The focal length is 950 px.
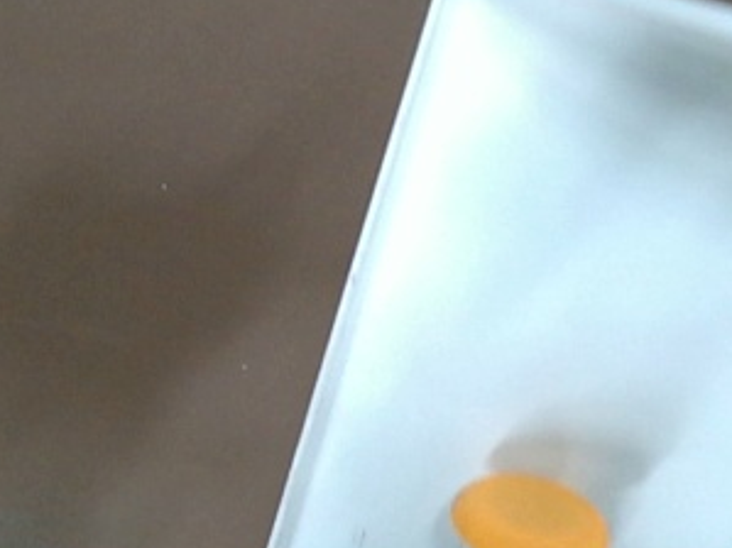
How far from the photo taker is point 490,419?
0.24 m

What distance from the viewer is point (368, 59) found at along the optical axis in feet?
1.43

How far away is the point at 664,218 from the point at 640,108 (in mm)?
28

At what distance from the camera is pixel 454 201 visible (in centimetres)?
23.0

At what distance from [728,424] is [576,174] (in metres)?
0.08

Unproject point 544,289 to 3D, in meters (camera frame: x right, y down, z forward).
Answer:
(0.045, 0.004, 0.233)

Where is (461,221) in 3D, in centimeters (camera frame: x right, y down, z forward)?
(2.4, -1.3, 23.1)

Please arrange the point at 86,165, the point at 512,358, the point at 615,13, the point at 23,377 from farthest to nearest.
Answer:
1. the point at 23,377
2. the point at 86,165
3. the point at 512,358
4. the point at 615,13

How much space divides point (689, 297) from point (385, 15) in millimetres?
247

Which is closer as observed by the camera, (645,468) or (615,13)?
(615,13)

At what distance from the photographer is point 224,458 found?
19.41 inches

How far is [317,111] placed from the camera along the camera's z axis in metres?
0.45

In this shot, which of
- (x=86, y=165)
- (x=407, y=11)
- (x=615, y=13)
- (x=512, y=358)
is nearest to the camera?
(x=615, y=13)

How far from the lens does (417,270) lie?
0.23 meters

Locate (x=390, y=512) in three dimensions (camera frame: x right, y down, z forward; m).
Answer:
(0.007, 0.062, 0.251)

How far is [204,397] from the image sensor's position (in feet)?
1.60

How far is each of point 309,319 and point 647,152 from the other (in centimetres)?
27.0

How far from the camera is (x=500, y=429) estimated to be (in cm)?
24.3

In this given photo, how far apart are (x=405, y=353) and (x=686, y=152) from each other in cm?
8.6

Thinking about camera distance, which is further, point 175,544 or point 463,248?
point 175,544

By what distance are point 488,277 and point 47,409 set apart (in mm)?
331

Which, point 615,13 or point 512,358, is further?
point 512,358

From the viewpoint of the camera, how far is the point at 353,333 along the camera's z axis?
240mm
